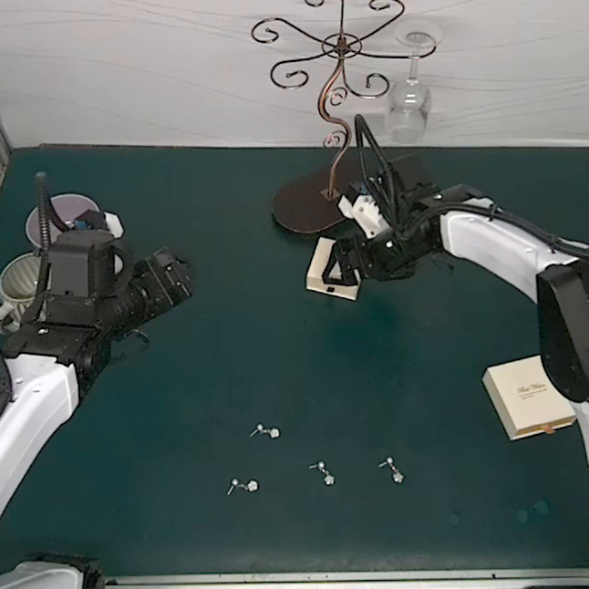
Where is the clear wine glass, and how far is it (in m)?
(409, 102), 0.983 m
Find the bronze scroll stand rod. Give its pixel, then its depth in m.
(345, 147), 1.084 m
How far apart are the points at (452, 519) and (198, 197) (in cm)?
60.8
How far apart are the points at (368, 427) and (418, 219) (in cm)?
30.6
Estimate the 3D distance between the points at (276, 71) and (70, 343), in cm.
45.2
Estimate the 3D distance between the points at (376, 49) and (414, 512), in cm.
61.7
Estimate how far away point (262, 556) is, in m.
0.803
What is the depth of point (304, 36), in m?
0.951
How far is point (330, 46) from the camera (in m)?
0.938
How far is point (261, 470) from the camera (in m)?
0.870
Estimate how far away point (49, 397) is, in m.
0.552
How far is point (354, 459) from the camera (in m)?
0.873
